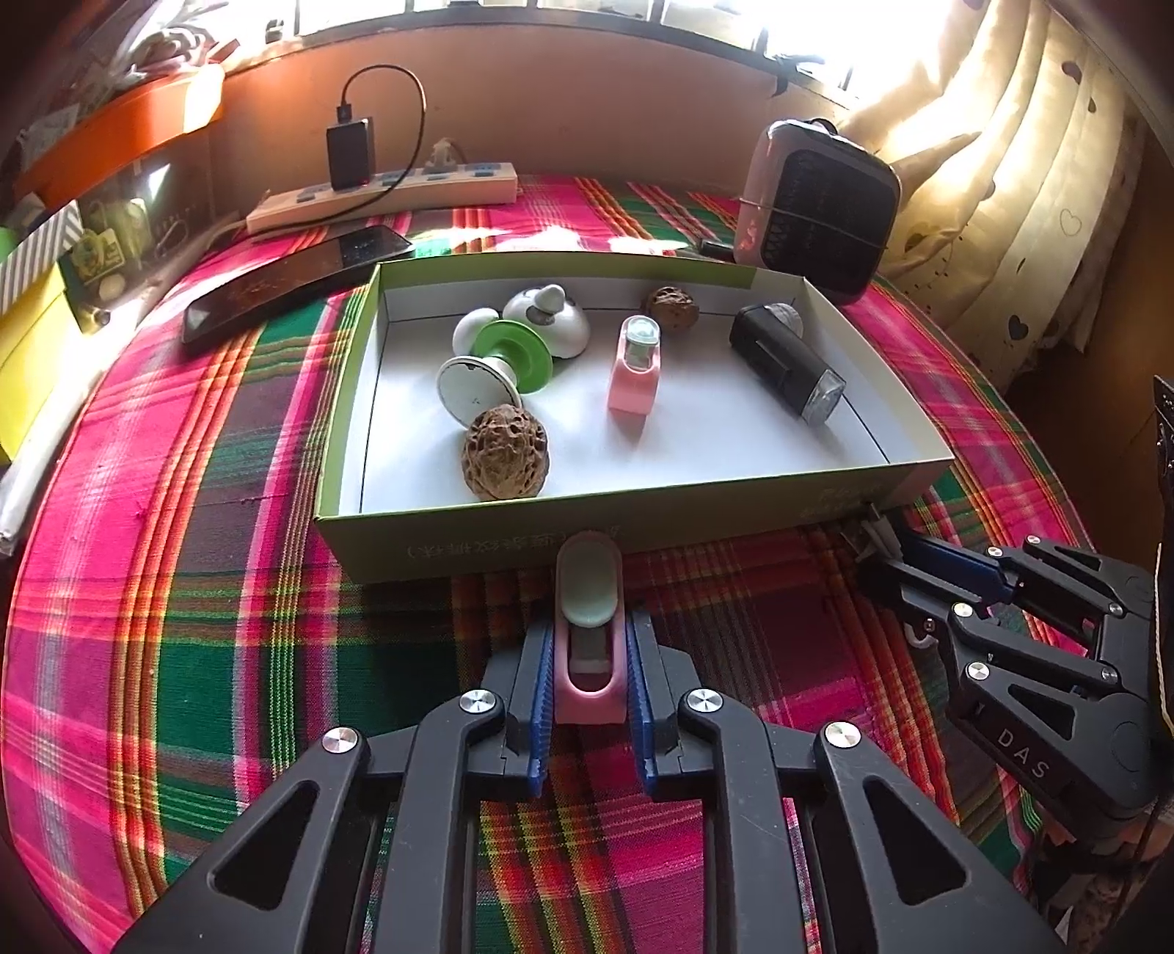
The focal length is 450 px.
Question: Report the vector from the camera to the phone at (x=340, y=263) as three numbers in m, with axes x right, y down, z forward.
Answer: -0.152, -0.145, 0.221

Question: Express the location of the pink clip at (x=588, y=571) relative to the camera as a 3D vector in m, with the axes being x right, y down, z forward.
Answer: 0.000, 0.018, 0.113

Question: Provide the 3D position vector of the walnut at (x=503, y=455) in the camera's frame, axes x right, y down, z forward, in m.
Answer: -0.024, -0.012, 0.126

